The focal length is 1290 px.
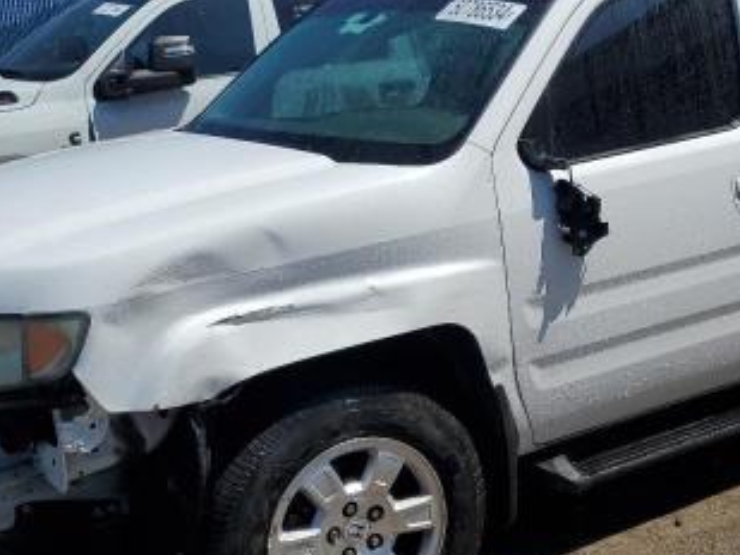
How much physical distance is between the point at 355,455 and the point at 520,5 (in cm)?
148

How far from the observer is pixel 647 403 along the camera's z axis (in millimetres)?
4083

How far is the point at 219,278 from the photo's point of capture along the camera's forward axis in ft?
11.0

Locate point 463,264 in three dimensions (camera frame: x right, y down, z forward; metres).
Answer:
(0.26, -0.04, 3.62)

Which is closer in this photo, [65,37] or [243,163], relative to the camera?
[243,163]

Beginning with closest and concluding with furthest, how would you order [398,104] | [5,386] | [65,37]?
1. [5,386]
2. [398,104]
3. [65,37]

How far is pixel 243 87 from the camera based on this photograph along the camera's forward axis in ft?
15.5

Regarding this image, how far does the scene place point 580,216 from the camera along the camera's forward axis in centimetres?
370

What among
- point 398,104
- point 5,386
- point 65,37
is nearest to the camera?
point 5,386

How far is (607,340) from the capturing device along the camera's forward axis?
3.89 metres

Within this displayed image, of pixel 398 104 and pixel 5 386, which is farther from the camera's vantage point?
pixel 398 104

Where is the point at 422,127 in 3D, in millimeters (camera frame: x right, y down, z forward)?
(157, -444, 3838)

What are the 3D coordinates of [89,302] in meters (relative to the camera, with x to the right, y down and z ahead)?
(-0.68, 0.06, 3.24)

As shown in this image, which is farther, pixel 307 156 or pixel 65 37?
pixel 65 37

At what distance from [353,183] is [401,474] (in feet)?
2.74

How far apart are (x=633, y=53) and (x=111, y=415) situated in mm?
1928

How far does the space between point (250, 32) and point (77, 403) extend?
510 centimetres

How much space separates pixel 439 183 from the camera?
360 centimetres

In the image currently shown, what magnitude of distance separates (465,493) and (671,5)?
1.71 metres

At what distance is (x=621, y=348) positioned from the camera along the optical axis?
3.94 m

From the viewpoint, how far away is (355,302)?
11.4 feet

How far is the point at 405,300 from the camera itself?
11.6ft

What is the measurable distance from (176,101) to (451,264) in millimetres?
4567
